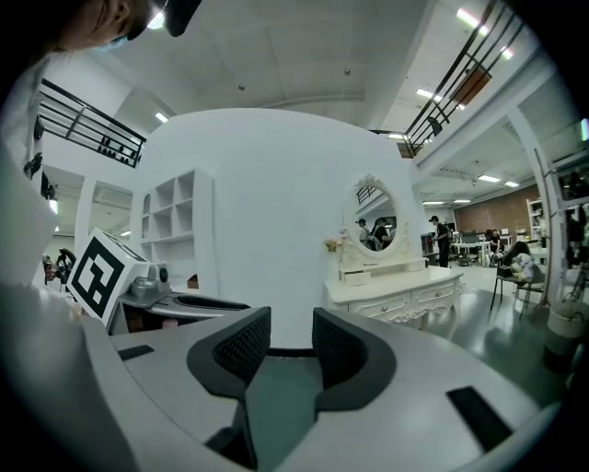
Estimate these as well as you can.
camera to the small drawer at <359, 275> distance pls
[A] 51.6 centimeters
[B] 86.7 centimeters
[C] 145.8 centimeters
B
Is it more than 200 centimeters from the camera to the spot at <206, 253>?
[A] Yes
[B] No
B
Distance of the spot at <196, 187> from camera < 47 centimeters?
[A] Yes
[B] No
B
